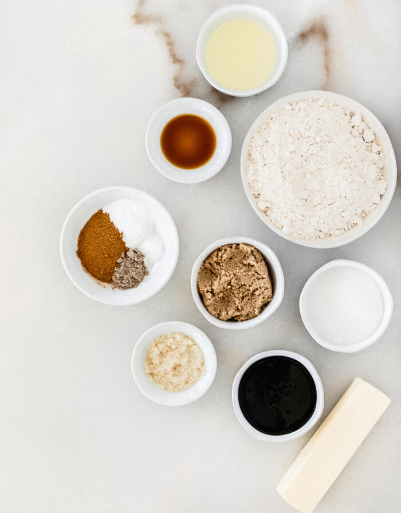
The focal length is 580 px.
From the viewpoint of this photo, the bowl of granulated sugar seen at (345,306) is 50.3 cm away.
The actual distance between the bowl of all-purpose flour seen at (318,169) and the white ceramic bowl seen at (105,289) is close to 21.1 cm.
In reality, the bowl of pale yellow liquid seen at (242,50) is 7.9 cm wide.
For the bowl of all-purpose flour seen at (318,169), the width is 13.2 cm.
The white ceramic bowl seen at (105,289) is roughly 10.3 cm across.
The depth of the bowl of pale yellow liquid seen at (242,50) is 51.1 cm.
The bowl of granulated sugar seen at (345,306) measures 7.9 cm across.
